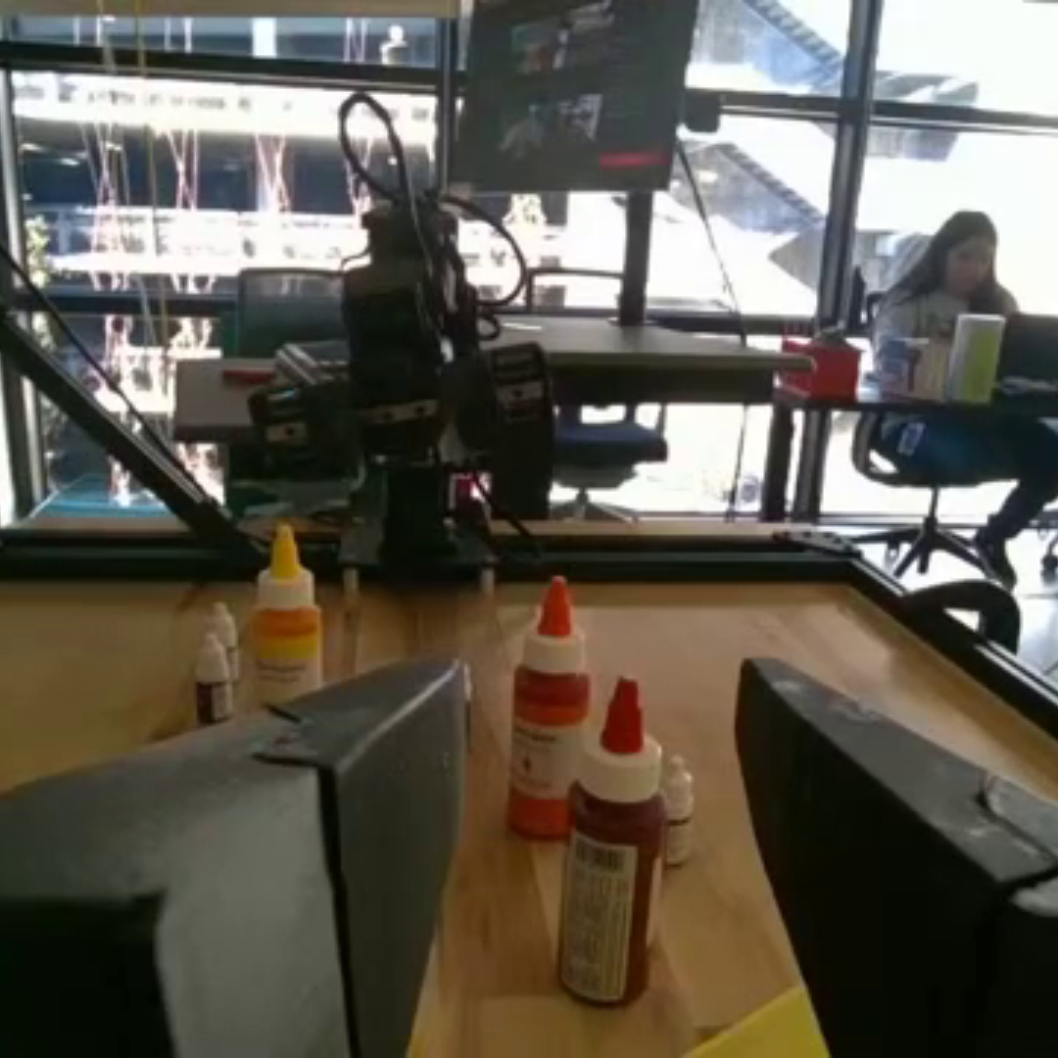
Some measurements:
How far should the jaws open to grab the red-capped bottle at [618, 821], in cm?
3.1 cm

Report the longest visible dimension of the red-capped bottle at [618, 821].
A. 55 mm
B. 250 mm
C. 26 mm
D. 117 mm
D.

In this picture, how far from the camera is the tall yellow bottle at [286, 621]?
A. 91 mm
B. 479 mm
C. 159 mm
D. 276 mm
B.

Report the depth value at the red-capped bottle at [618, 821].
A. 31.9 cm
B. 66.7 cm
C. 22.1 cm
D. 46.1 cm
A.

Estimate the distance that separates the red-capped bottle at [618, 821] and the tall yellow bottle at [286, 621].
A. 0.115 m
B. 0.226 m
B.

